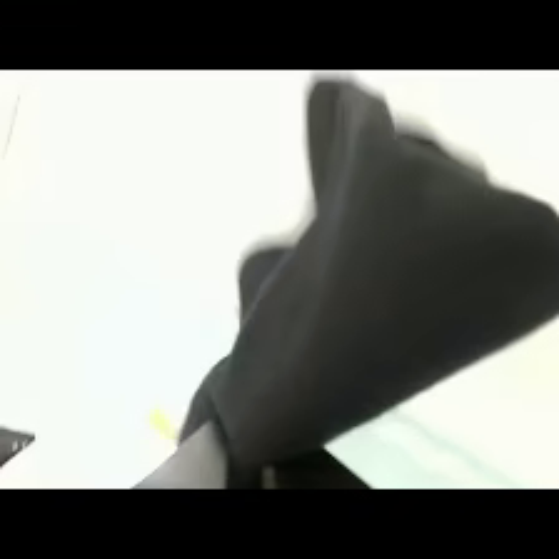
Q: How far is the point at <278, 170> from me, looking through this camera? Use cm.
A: 45.8 centimeters.
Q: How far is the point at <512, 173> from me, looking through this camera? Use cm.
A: 34.6 centimeters.
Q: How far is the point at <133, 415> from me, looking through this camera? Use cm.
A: 55.8 centimeters.
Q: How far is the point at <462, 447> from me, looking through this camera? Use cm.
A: 36.6 centimeters.
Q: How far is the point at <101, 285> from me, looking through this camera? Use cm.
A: 59.6 centimeters.
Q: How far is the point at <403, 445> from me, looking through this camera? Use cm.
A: 38.6 centimeters.
